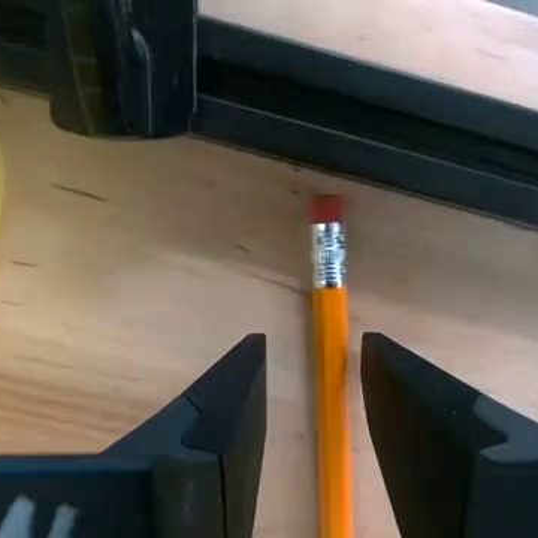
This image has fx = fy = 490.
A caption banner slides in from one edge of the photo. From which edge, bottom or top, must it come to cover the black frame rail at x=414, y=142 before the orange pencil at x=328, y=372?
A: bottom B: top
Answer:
B
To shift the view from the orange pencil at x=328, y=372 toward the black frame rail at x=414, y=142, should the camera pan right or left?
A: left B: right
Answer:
B
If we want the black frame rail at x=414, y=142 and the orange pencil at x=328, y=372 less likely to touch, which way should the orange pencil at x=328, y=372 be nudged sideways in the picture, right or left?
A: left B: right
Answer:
A
